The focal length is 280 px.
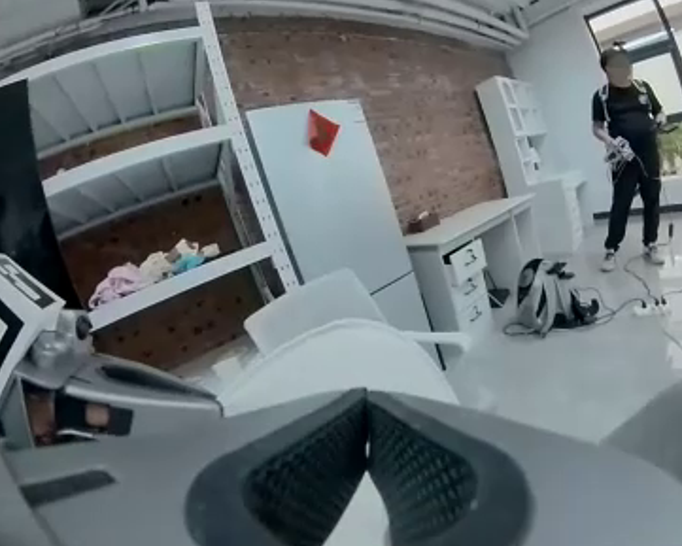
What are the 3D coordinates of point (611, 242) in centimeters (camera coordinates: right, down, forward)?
(201.2, -20.4, 158.7)

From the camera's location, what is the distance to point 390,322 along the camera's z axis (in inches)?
47.43

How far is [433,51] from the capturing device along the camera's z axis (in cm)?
204.0

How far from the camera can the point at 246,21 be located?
136.0cm

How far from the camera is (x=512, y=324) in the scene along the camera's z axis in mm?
1591

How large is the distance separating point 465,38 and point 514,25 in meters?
0.880

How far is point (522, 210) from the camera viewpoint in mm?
1788

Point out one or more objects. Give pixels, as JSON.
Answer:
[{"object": "cushion", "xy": [322, 350]}]

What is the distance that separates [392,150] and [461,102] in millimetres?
1055

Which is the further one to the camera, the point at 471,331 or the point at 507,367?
the point at 471,331

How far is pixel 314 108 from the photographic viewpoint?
1.007 m

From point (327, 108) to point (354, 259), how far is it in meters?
0.612

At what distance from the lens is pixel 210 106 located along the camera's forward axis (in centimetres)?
128.6

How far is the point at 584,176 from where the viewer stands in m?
2.435

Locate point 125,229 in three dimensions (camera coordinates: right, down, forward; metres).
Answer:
(-1.016, -0.190, 1.193)

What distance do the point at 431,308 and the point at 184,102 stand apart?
1711 millimetres

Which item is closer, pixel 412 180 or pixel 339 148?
pixel 339 148

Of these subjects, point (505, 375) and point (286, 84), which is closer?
point (505, 375)
